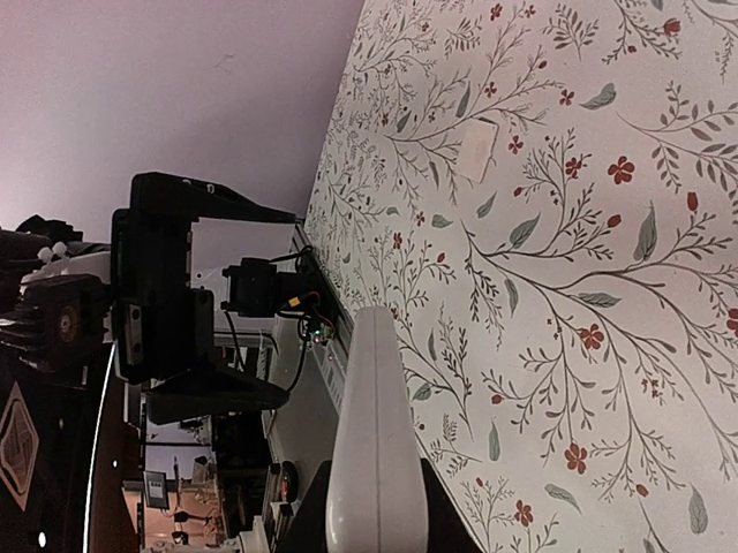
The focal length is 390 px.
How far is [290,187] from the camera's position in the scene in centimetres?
74.9

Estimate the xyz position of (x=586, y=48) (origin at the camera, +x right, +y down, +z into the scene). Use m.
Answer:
(0.140, -0.147, 0.201)

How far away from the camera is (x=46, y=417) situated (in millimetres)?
3280

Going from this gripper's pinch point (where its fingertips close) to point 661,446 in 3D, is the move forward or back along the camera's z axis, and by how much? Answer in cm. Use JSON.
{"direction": "forward", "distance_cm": 5.5}

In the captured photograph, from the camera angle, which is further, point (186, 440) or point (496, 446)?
point (186, 440)

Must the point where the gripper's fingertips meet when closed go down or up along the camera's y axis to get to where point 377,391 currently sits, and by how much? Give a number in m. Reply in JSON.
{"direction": "up", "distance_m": 0.025}

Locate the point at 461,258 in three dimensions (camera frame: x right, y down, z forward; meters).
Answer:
(0.074, -0.013, 0.316)

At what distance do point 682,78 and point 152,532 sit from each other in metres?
3.958

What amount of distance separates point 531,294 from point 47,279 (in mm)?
267

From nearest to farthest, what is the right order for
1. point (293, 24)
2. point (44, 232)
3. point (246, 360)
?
point (44, 232) < point (293, 24) < point (246, 360)

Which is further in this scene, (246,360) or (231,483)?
(231,483)

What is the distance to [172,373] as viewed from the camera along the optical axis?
0.218 metres

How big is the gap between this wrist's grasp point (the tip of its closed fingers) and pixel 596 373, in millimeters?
160

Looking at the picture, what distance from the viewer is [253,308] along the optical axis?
0.551 metres

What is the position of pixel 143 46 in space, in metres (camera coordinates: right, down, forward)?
(-0.393, -0.394, 0.523)

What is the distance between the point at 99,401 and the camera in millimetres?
3990

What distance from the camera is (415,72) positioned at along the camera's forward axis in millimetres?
400

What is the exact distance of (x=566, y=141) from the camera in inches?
8.72

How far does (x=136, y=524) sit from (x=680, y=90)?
4.035 m

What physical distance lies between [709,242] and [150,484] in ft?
12.740

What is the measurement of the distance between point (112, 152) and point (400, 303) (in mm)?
614

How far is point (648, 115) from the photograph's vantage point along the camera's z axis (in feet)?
0.545

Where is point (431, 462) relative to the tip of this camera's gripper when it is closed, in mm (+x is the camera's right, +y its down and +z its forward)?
(53, 116, 230)

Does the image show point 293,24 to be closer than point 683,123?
No

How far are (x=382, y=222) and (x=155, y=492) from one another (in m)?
3.608

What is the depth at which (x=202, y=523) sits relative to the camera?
2.766 meters

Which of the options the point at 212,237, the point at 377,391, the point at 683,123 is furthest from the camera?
the point at 212,237
